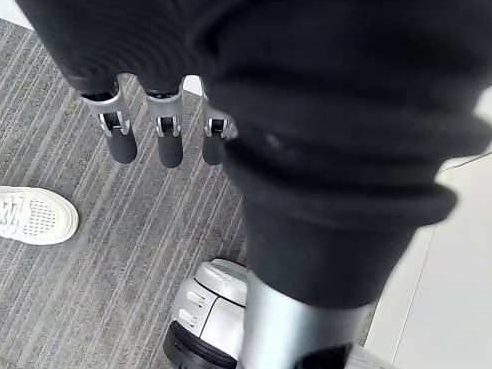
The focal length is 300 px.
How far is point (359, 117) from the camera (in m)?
0.062
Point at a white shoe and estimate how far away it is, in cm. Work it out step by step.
Location: (29, 215)
Endpoints: (9, 237), (19, 187)
Size in pixels = sqrt((19 - 9)^2 + (237 - 187)^2) = 51 px
Physical size: about 9.2 cm
Distance = focal length * physical size / size in pixels = 300 * 9.2 / 51 = 54.1 cm
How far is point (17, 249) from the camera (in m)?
0.584
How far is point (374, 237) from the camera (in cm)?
7.3
